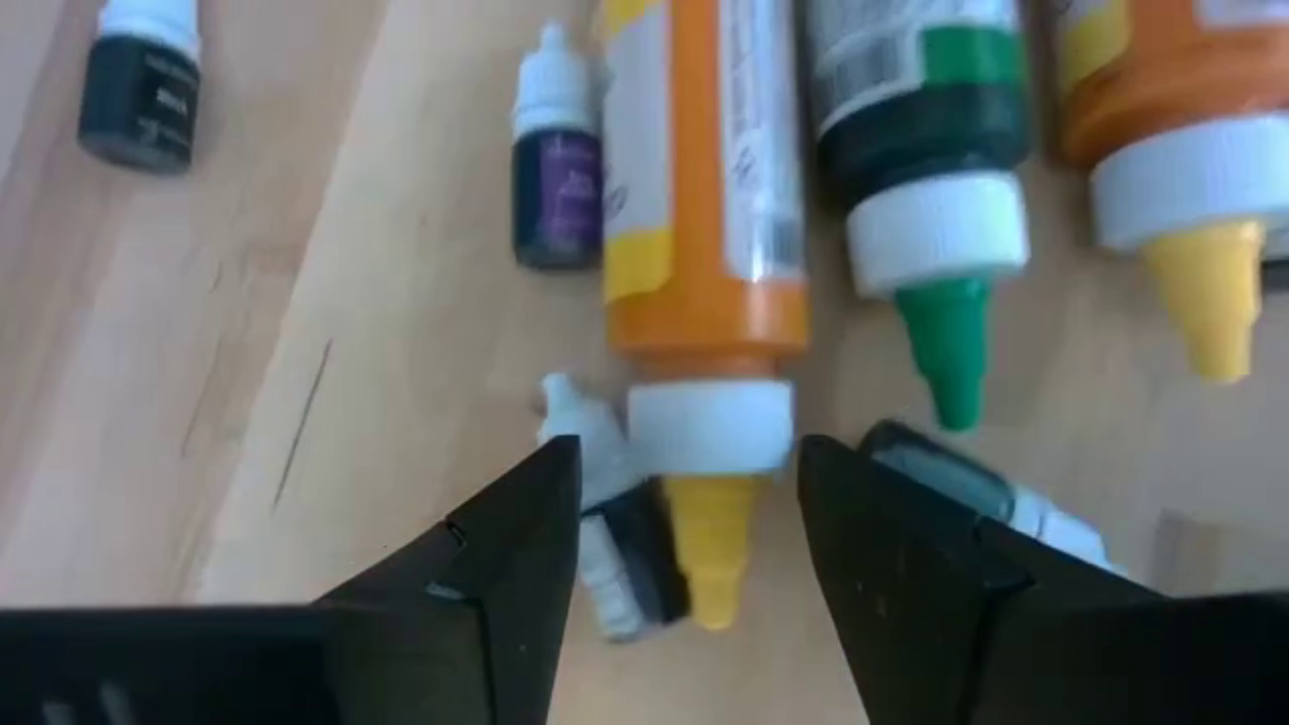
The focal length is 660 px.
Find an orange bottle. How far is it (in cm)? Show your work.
Position in the image: (705, 214)
Opposite edges: (609, 315), (806, 314)
Span in the image = sqrt((806 - 609)**2 + (315 - 314)**2) = 197 px
Physical span ~ 3.3 cm
Depth = focal length * physical span / span in the image = 660 * 3.3 / 197 = 11.1 cm
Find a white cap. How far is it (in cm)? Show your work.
Position in the image: (937, 230)
Opposite edges: (850, 246), (1023, 216)
Span in the image = sqrt((1023 - 850)**2 + (246 - 216)**2) = 176 px
Physical span ~ 2.9 cm
Depth = focal length * physical span / span in the image = 660 * 2.9 / 176 = 10.9 cm
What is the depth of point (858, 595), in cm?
8.9
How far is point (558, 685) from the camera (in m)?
0.128
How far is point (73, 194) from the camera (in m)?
0.149
